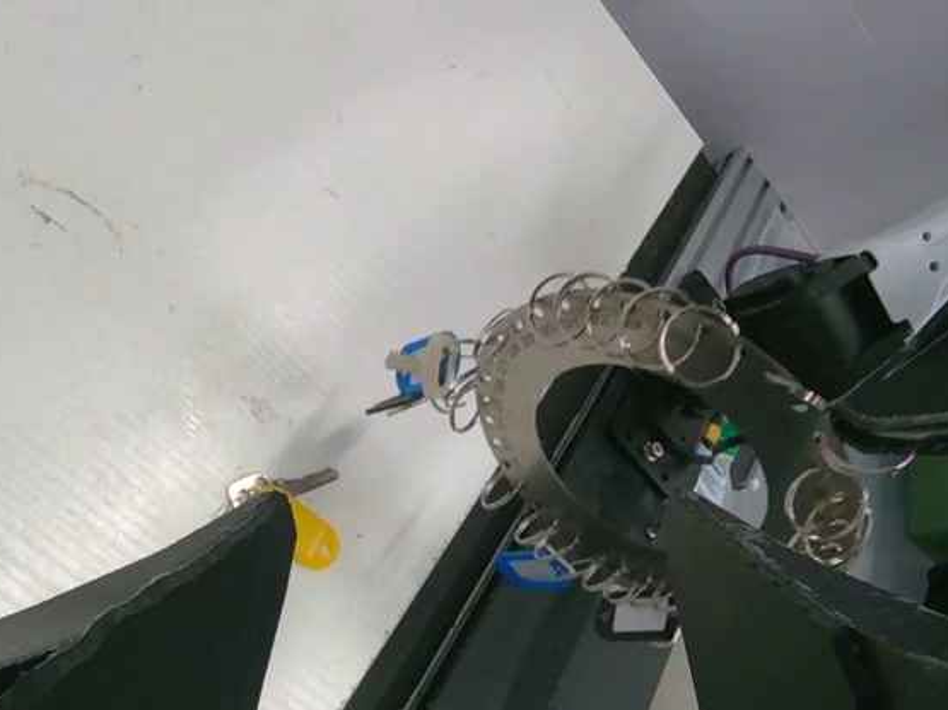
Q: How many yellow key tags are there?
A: There is one yellow key tag.
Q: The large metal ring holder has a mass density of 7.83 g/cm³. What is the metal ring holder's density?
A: The metal ring holder's density is 7.83 g/cm³.
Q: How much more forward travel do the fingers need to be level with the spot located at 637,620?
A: 4.2 cm
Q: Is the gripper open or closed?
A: It is open.
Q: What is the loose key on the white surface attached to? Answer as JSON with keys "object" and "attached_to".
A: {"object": "key", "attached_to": "yellow tag"}
